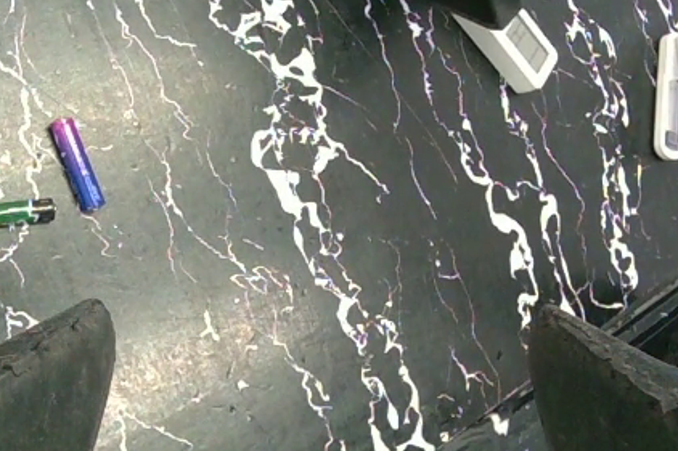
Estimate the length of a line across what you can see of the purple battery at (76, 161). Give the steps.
Actual span ≈ 4.3 cm
Endpoints: (60, 120), (95, 210)
Span in pixels = √((95 - 60)² + (210 - 120)²) = 97 px
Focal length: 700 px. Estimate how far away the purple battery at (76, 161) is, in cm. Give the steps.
Distance = focal length × actual span / span in pixels = 700 × 4.3 / 97 = 31.0 cm
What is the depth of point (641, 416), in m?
0.096
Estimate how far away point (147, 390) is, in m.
0.331
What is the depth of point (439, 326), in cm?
42.9
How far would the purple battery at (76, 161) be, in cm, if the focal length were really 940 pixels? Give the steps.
Distance = focal length × actual span / span in pixels = 940 × 4.3 / 97 = 41.7 cm
